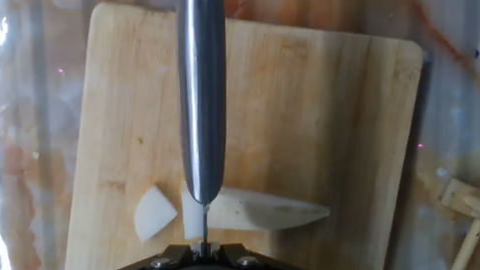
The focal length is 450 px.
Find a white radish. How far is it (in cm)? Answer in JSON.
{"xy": [265, 212], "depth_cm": 31.4}
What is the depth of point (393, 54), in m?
0.312
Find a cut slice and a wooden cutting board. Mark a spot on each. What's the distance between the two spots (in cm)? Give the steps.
Cut slice: pixel (153, 213), depth: about 32.8 cm
Wooden cutting board: pixel (329, 111), depth: about 31.9 cm
Offset in the image plane: about 14.7 cm
Depth offset = 32.8 - 31.9 = 0.9 cm
Total distance = sqrt(offset in the image plane^2 + depth offset^2) = sqrt(14.7^2 + 0.9^2) = 14.7 cm
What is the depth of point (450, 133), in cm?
33.4
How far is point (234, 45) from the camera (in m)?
0.317
